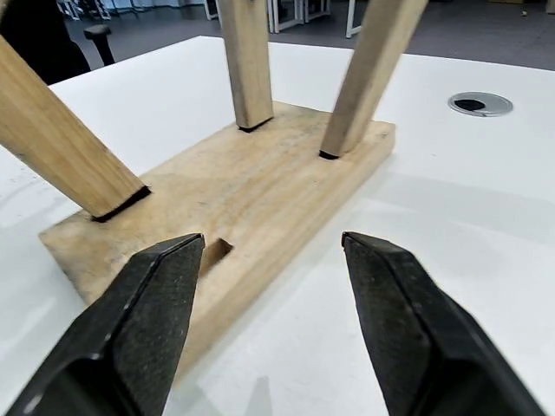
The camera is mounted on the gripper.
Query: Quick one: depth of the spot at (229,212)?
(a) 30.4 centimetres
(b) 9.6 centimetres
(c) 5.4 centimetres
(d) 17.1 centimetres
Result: (d) 17.1 centimetres
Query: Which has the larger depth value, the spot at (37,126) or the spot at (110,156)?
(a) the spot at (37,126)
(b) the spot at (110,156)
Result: (b) the spot at (110,156)
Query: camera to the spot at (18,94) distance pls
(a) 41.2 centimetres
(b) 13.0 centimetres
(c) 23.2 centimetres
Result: (b) 13.0 centimetres
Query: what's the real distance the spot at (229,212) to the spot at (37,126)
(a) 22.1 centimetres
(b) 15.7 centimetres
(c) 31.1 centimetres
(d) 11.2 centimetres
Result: (d) 11.2 centimetres
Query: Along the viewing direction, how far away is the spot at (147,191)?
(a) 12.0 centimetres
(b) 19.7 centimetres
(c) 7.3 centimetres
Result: (b) 19.7 centimetres
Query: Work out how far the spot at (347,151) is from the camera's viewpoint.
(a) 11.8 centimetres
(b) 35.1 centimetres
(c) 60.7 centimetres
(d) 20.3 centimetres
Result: (d) 20.3 centimetres
